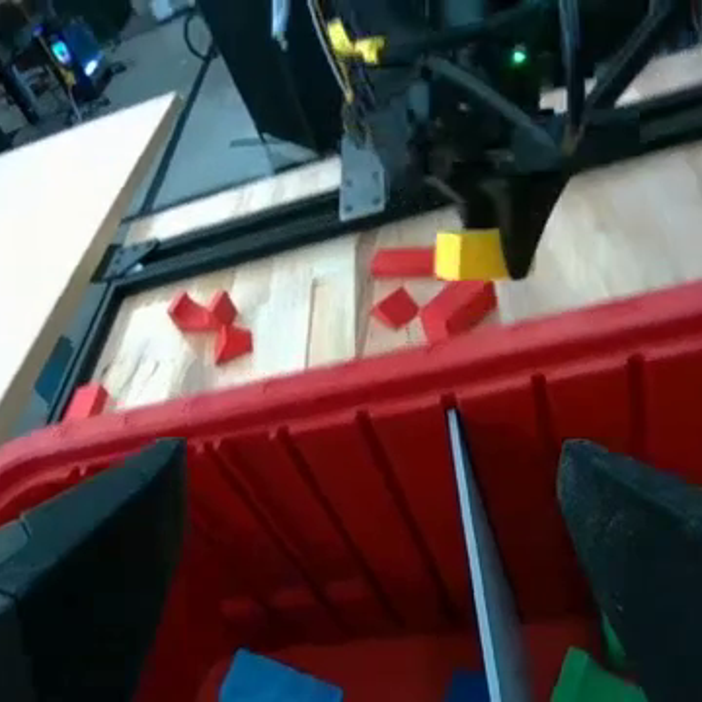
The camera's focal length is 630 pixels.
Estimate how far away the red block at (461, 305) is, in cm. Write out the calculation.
Physical span ≈ 6.4 cm
Edges: (422, 319), (494, 295)
Span in pixels = √((494 - 422)² + (319 - 295)²) = 76 px
Distance from the camera = focal length · physical span / span in pixels = 630 · 6.4 / 76 = 53.1 cm
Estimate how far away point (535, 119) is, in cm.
34.1
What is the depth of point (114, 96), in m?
4.252
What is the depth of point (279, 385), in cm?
25.0
